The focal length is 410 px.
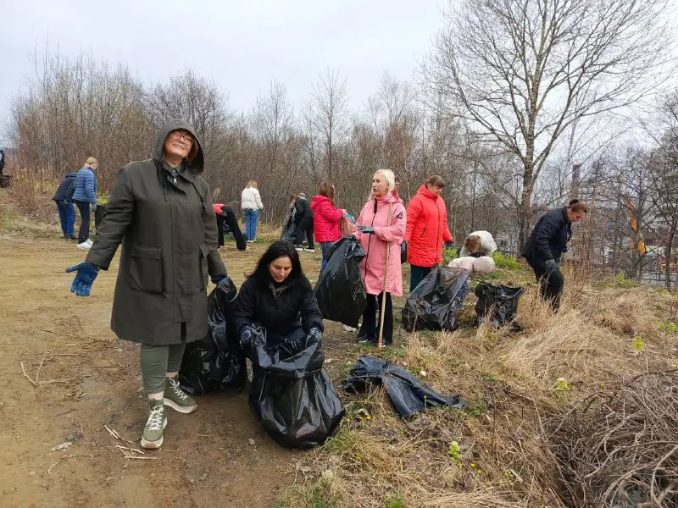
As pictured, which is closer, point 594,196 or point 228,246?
point 594,196

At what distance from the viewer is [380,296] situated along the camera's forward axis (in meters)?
4.09

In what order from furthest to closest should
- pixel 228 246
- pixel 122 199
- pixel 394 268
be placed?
pixel 228 246, pixel 394 268, pixel 122 199

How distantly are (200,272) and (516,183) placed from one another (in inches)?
442

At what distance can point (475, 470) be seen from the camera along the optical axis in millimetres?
2365

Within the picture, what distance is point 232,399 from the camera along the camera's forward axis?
2852 mm

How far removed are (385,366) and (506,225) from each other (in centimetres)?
1191

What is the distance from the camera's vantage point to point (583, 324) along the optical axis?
186 inches

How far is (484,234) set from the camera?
6809 millimetres

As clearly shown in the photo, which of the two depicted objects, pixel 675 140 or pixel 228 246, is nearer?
pixel 228 246

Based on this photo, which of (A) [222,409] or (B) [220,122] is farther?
(B) [220,122]

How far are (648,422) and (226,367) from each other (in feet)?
8.40

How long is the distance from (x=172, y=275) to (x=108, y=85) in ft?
54.2

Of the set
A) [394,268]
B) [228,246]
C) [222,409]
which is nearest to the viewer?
[222,409]

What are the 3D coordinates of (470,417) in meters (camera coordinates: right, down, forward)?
(0.91, 1.13, 2.81)

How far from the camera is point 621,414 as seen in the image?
2404 millimetres

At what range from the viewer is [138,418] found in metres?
2.56

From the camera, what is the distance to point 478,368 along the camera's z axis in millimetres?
3516

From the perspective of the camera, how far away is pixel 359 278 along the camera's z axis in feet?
11.8

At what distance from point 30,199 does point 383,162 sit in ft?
34.8

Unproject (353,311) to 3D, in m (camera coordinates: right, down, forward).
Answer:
(0.13, 0.52, 3.62)

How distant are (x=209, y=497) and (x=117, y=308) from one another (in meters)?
1.09

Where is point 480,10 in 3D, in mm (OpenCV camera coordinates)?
(3677, -6311, 10531)
